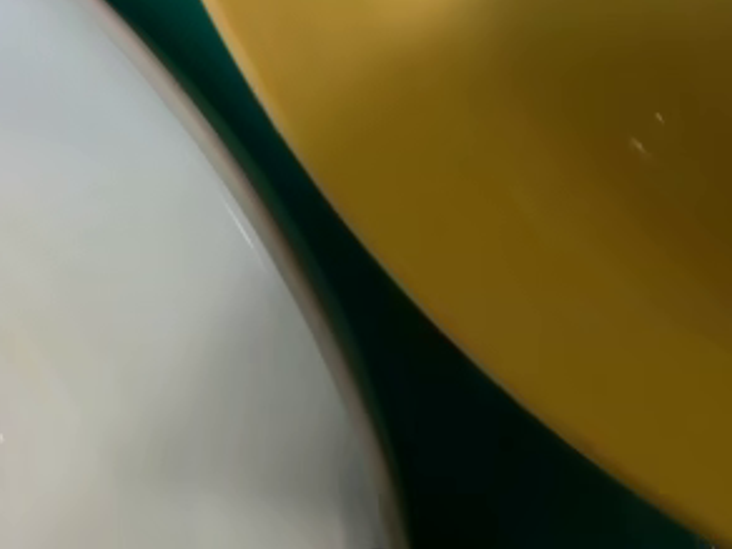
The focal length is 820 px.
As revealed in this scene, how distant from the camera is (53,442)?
10.8 cm

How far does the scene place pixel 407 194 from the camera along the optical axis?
0.261 feet

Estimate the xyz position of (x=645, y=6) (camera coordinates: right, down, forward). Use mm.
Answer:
(25, -23, 70)

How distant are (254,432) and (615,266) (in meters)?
0.046

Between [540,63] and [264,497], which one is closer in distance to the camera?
[540,63]

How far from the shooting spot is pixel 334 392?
0.091 m

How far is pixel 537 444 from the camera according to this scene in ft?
0.292

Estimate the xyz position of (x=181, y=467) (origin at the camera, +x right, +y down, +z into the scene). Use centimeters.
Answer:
(-2.3, 2.4, 10.1)

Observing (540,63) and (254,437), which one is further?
(254,437)

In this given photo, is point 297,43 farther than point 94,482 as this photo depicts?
No

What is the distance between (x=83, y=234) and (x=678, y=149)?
6.7 cm

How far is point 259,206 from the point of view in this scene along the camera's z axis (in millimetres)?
90

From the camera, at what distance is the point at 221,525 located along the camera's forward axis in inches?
3.98

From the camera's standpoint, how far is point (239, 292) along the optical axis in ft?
0.304

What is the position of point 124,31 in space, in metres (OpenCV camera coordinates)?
(-0.026, -0.026, 0.090)

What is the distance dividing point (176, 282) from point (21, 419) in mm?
33

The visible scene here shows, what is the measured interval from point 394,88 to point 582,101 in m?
0.018

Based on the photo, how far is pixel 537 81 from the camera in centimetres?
7.6

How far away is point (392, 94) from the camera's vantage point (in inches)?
3.08
